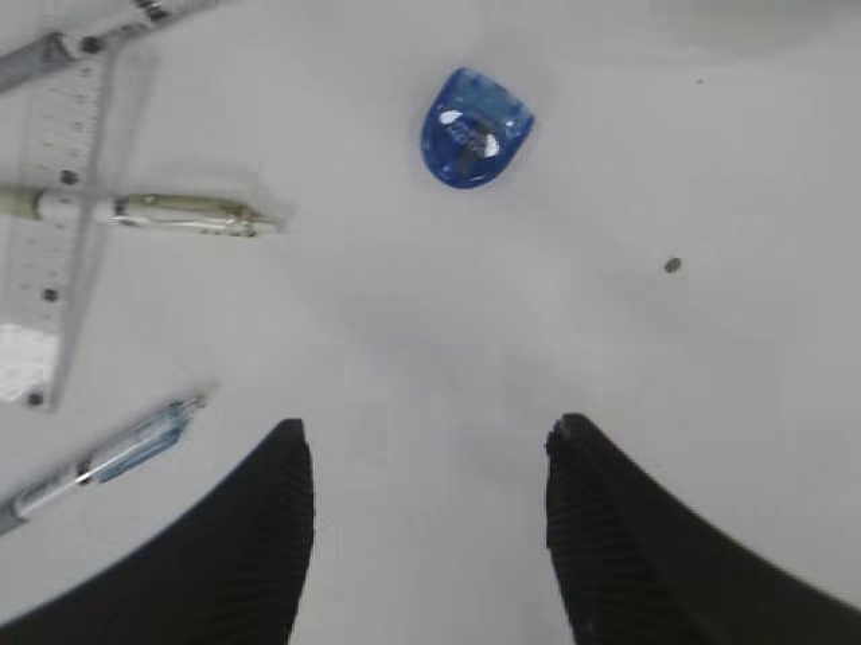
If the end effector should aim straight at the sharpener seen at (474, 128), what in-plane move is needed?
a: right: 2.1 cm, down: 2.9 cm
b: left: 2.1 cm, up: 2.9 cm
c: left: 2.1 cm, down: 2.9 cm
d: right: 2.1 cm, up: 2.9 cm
d: right: 2.1 cm, up: 2.9 cm
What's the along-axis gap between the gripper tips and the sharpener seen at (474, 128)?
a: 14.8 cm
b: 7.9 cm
a: 14.8 cm
